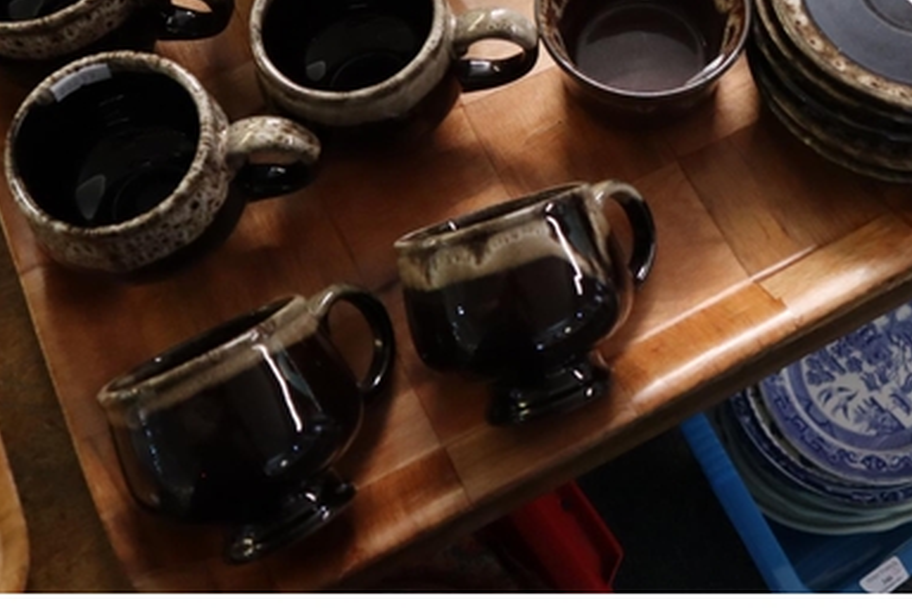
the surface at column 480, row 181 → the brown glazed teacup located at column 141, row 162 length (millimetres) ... 164
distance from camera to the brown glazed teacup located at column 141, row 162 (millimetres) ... 851
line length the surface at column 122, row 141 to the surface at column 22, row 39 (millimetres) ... 68
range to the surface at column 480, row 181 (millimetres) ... 869
